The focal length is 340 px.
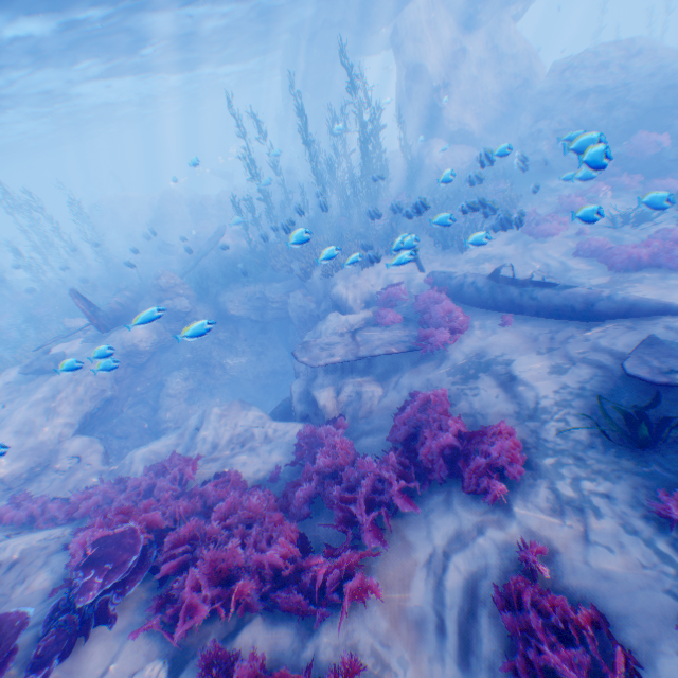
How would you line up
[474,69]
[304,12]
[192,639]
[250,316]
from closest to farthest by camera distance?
1. [192,639]
2. [250,316]
3. [474,69]
4. [304,12]

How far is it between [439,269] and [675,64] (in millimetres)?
13985

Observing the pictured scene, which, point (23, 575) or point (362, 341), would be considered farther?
point (362, 341)

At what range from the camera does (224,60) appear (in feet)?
101

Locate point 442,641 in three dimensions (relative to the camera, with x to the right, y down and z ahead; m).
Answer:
(1.13, 3.32, 3.72)

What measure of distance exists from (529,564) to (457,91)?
25.1 m

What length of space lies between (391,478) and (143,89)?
137 feet

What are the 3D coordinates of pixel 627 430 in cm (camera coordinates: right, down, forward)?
(393, 125, 461)

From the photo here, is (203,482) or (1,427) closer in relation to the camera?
(203,482)

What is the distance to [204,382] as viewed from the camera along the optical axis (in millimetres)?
17297

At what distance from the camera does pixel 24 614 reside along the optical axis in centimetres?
427

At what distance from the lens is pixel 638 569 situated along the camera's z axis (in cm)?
360

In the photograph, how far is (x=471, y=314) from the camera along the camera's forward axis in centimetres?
1070

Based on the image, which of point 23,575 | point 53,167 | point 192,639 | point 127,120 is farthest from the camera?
point 53,167

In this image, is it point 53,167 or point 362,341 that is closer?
point 362,341

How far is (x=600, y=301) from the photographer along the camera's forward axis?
7.78 metres

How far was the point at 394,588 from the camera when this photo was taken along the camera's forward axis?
4.35 meters

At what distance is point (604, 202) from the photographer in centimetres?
1441

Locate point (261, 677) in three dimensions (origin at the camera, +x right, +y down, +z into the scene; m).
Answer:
(-0.85, 3.68, 3.69)

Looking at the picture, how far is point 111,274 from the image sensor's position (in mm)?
24594

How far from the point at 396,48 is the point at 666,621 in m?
26.5

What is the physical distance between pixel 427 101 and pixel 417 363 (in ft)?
60.6

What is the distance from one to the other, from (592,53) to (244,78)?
1549 inches
